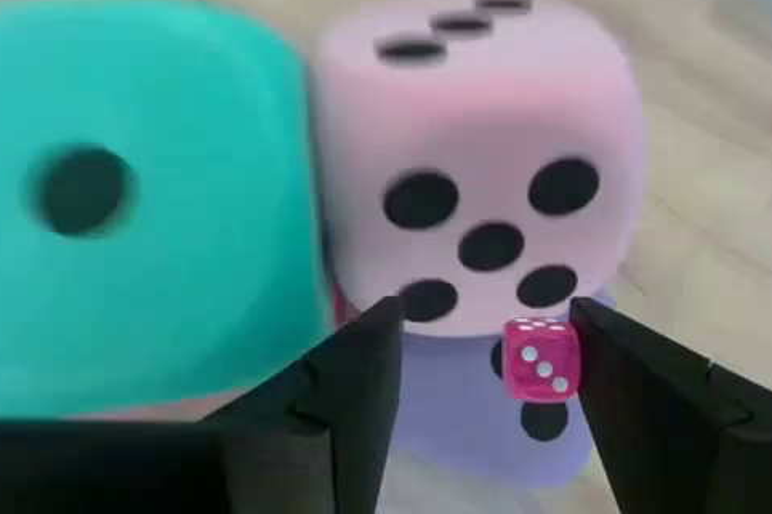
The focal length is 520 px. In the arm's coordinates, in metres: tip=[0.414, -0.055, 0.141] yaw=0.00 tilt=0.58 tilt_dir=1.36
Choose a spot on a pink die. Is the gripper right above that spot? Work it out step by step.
Pink die: at (476, 178)
Where the gripper would land: (464, 319)
Offset right in the image ≈ -0.003 m
Offset up in the image ≈ 0.029 m
Image right, in the arm's axes = (cos(yaw), sin(yaw)) = (cos(0.00), sin(0.00)) = (1.000, 0.000)
Image up, in the arm's axes = (-sin(yaw), cos(yaw)) = (0.000, 1.000)
Move = offset right * image right + offset up * image up = -0.003 * (1.000, 0.000) + 0.029 * (0.000, 1.000) = (-0.003, 0.029) m
Target = tip + move = (0.414, -0.055) + (-0.003, 0.029) = (0.411, -0.026) m
Distance to move = sqrt((-0.003)^2 + 0.029^2) = 0.029 m
Lined up (within 0.02 m)? 0.029 >= 0.02, so no
